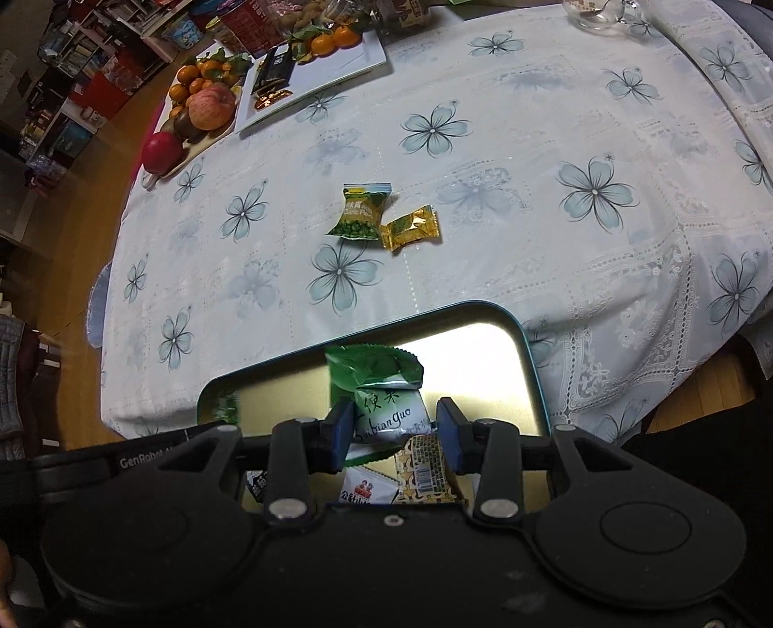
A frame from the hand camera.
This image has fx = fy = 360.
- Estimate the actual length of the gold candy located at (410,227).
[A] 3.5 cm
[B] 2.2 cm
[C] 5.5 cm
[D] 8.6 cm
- C
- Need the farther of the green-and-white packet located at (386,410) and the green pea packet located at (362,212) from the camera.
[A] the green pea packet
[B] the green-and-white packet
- A
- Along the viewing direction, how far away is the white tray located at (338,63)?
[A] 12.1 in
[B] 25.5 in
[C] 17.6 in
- C
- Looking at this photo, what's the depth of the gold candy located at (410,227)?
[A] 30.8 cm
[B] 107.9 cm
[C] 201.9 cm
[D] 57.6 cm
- A
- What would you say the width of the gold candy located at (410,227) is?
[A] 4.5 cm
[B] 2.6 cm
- B
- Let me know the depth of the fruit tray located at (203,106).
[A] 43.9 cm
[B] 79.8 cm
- A
